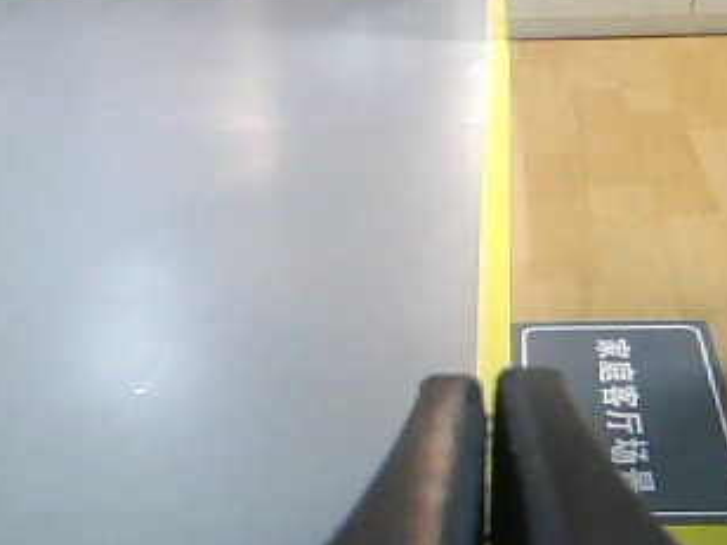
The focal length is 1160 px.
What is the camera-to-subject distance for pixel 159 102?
2.736m

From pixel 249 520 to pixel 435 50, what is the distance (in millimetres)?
1694

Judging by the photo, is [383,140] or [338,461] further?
[383,140]

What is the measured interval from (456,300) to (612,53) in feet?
4.049

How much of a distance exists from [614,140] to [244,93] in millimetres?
894

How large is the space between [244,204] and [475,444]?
2.163m

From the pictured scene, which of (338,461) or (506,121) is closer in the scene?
(338,461)

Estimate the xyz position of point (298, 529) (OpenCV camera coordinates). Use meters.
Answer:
(-0.075, 0.309, 1.465)

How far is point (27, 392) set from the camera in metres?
1.771

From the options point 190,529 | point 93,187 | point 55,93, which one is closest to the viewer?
point 190,529

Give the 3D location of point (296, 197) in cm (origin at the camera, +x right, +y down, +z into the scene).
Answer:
(-12.7, -14.5, 225.0)

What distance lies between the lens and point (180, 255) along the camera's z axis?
208.9 centimetres

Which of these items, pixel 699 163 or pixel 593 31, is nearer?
pixel 699 163

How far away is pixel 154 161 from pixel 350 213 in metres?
0.504

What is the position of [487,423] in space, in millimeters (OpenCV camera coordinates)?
(11, 14, 108)

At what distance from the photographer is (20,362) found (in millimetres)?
1843

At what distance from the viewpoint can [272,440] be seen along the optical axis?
1.620 metres

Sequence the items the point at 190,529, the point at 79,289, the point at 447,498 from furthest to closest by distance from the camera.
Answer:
the point at 79,289
the point at 190,529
the point at 447,498

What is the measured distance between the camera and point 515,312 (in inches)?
72.80

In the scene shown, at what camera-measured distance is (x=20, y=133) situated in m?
2.635

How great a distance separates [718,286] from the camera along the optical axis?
186.0cm

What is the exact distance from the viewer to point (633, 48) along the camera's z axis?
9.433 ft

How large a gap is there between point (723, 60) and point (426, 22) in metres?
0.809
